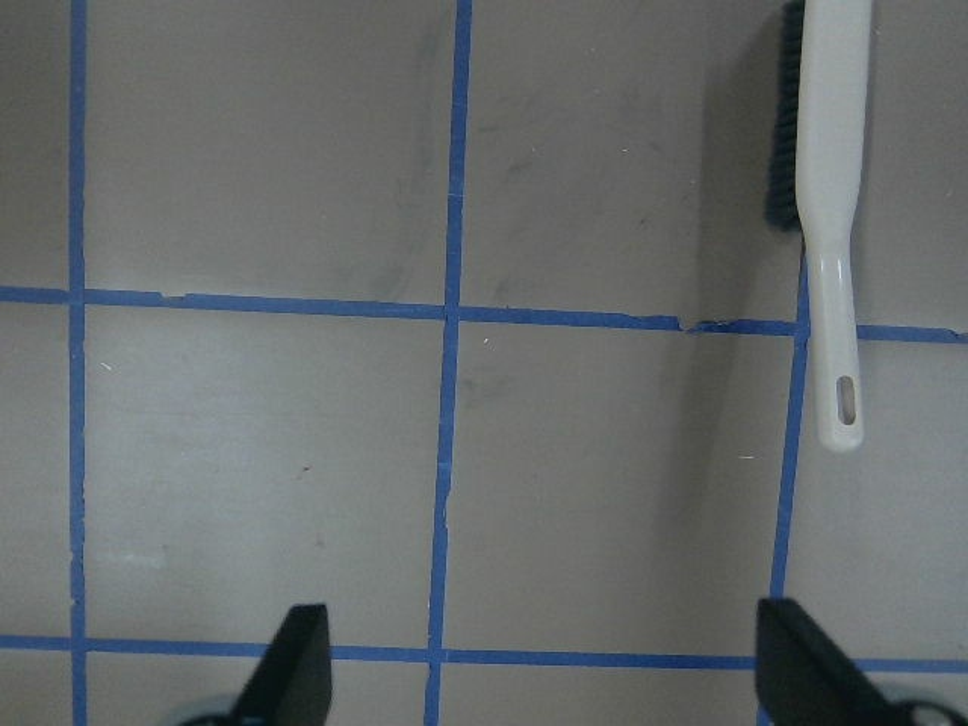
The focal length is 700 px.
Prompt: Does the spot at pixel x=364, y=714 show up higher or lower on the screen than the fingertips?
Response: lower

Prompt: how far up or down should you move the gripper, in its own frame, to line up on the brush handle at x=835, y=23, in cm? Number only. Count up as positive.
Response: 23.2

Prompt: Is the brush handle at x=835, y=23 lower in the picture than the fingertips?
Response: no

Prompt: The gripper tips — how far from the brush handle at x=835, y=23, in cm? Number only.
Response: 40.0

